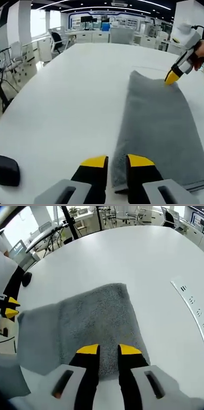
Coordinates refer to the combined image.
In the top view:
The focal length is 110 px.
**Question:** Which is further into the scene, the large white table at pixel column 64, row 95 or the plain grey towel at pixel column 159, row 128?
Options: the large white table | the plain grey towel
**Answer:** the large white table

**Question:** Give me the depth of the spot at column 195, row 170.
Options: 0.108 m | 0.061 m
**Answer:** 0.108 m

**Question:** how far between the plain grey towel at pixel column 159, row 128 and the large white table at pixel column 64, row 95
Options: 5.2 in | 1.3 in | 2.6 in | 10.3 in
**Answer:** 10.3 in

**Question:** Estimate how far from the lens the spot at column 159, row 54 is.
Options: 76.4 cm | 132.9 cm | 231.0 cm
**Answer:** 76.4 cm

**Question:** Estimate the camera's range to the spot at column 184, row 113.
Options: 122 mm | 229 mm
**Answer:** 229 mm

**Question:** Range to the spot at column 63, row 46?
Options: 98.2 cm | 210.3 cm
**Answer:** 210.3 cm

